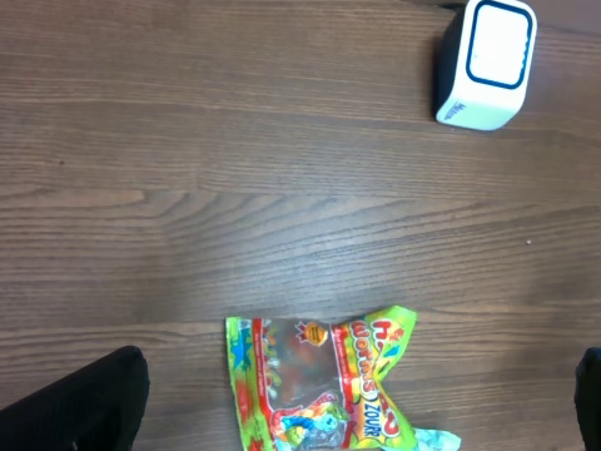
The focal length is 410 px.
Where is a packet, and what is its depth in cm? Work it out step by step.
Position in the image: (311, 367)
Edges: (231, 380), (382, 378)
Size in pixels = √((382 − 231)² + (380 − 378)²) = 151 px
True size ≈ 13.9 cm
Distance = focal length × true size / size in pixels = 410 × 13.9 / 151 = 37.7 cm
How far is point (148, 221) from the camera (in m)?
0.379
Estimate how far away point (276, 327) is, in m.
0.379
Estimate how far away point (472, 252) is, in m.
0.470
